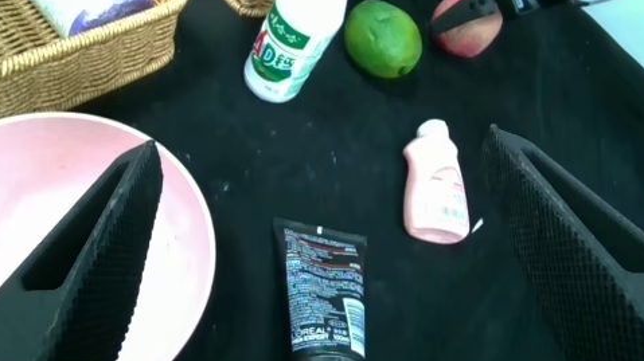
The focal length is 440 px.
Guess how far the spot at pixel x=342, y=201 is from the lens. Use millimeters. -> The depth is 351 mm.
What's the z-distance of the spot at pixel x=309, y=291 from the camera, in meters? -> About 0.282 m.
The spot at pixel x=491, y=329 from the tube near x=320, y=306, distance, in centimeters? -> It comes to 16.2 cm.
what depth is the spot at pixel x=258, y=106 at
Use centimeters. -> About 35.6 cm.
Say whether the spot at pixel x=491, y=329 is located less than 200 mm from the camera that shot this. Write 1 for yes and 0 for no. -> 0
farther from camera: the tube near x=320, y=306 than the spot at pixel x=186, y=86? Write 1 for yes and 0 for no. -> 0
